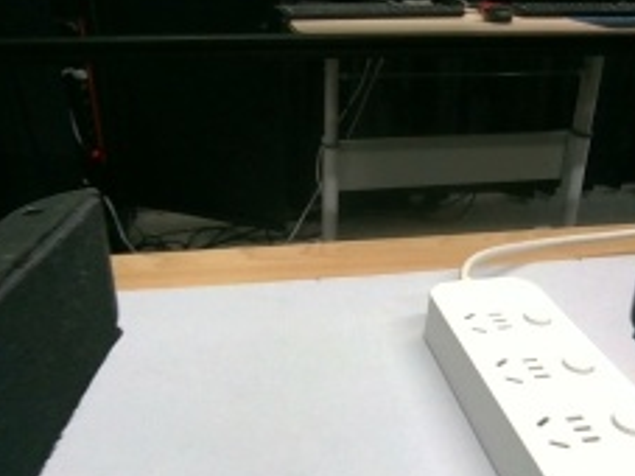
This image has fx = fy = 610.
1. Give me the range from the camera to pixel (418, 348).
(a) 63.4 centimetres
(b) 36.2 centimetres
(b)
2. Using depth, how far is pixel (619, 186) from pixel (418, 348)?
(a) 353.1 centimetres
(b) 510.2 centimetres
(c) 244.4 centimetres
(c)
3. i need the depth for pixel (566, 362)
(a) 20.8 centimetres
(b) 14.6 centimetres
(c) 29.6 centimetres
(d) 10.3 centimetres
(c)
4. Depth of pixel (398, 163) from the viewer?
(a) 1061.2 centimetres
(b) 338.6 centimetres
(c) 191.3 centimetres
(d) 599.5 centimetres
(c)
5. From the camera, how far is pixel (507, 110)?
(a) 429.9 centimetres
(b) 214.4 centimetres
(b)
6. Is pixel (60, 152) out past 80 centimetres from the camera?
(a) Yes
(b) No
(a)
